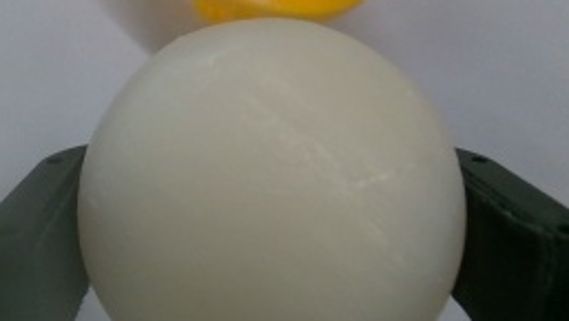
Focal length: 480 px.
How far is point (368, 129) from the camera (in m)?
0.068
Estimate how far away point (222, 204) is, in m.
0.066
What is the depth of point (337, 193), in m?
0.065
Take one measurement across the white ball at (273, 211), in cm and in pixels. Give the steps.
Physical size ≈ 5.9 cm
Edges: (80, 211), (463, 211)
Size in the image = 463 - 80 = 383 px
